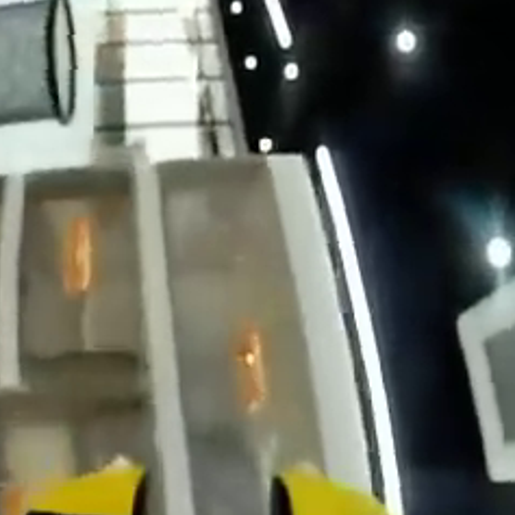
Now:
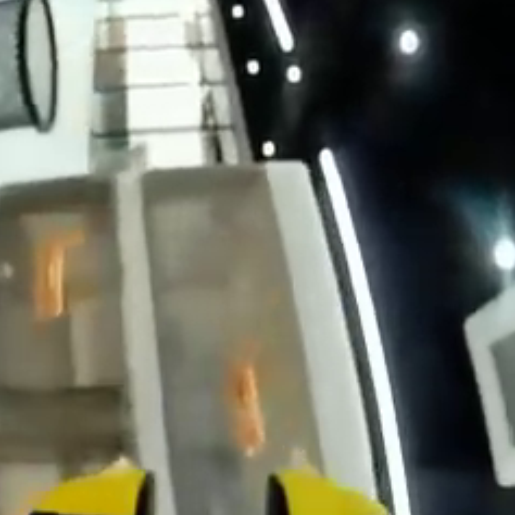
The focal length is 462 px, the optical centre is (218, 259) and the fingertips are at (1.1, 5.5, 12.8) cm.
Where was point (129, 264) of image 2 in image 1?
[147, 247]
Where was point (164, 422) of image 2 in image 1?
[179, 398]
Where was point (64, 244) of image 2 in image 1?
[87, 227]
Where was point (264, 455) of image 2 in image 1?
[269, 434]
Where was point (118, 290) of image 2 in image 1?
[136, 271]
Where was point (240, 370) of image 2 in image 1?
[246, 353]
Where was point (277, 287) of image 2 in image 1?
[279, 277]
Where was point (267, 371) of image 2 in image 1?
[271, 356]
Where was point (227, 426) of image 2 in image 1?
[234, 404]
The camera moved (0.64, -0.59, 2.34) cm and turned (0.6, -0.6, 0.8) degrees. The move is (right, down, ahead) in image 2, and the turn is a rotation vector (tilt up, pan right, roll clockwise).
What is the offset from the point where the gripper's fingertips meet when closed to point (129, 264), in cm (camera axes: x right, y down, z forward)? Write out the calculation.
In image 1: (147, 247)
Lens distortion: small
Corrected for the turn = (147, 247) rotated by (-0.6, 0.6, -0.8) degrees = (152, 253)
Parallax in x = 152 - 129 = 23 px
Pixels from centre = 152 - 218 = -66 px
Depth = (focal length * move right - pixels from centre * move ahead) / parallax = (462 * 0.64 - (-66) * 2.34) / 23 = (295.68 - (-154.44)) / 23 = 450.12 / 23 = 19.6 cm
Right of the camera = (x - centre x) * depth / focal length = (129 - 218) * 19.6 / 462 = -3.8 cm
Down from the camera = (y - centre y) * depth / focal length = (264 - 259) * 19.6 / 462 = 0.2 cm
Offset = (right, down, depth) - fingertips = (-3.8, 0.2, 19.6) - (1.1, 5.5, 12.8) = (-4.9, -5.3, 6.8) cm
Would the fingertips close on that exact spot? no
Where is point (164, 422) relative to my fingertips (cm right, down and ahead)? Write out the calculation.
In image 1: (179, 398)
Lens distortion: too large to triangulate
Estimated depth ≈ 16.7 cm
Right of the camera ≈ -2.1 cm
Down from the camera ≈ 6.2 cm
Offset = (right, down, depth) - fingertips = (-2.1, 6.2, 16.7) - (1.1, 5.5, 12.8) = (-3.2, 0.7, 3.9) cm
Would the fingertips close on that exact spot? no
